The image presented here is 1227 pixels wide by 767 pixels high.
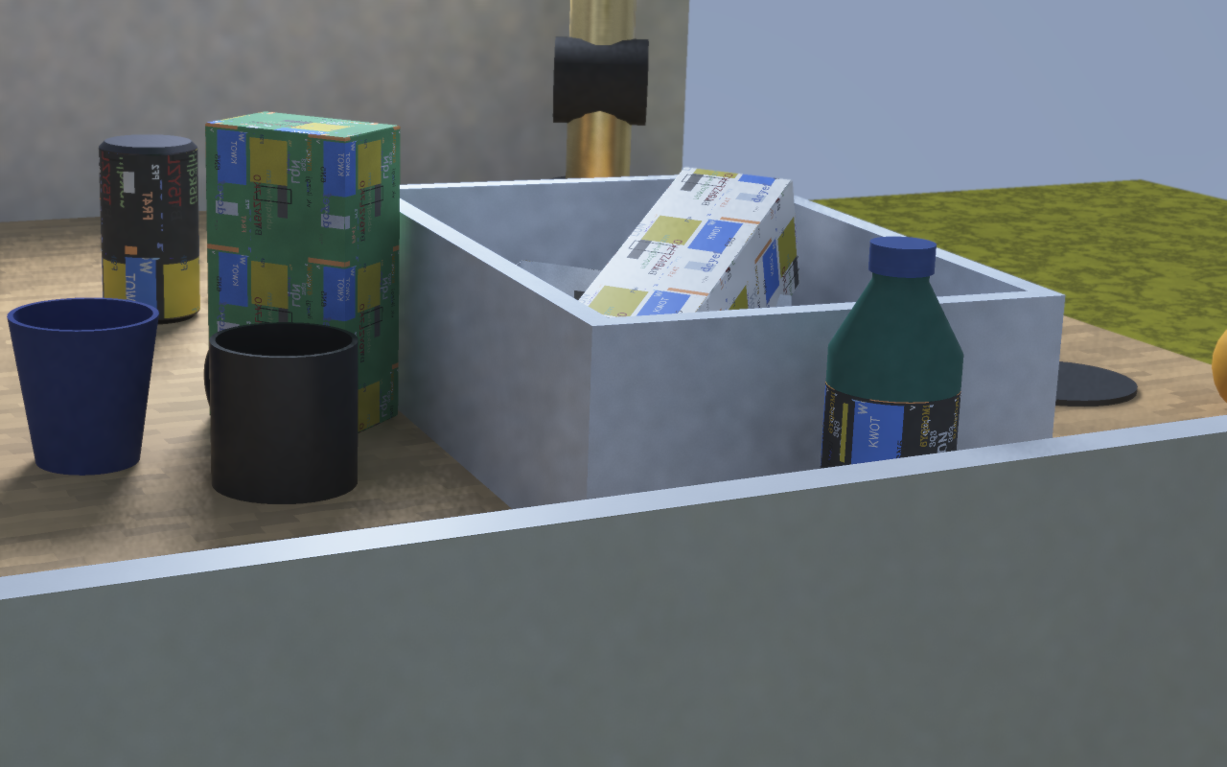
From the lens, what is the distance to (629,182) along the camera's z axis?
137.0cm

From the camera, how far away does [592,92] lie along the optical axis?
1805mm

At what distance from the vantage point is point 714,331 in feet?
3.29

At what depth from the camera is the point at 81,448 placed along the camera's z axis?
1117 mm

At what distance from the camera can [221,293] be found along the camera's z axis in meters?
1.22

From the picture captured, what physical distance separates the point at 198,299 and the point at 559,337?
52.9 centimetres

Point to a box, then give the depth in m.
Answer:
[309, 235], 1.182 m

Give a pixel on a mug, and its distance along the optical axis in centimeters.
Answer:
(283,412), 107.6 centimeters

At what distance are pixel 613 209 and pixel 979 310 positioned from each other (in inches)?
14.54

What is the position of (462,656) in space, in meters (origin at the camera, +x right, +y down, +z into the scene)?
(-0.053, 0.095, 0.742)

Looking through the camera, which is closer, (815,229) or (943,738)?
(943,738)

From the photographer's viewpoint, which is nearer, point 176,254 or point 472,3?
point 176,254

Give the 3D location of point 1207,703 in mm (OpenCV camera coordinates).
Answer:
(260, 140, 928)

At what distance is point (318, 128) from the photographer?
1.19m

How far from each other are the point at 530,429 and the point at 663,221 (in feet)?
0.66

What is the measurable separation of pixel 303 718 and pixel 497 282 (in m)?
0.41

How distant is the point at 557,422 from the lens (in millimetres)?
1026

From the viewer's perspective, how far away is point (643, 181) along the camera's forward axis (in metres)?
1.37

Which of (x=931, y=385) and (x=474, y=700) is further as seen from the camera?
(x=931, y=385)
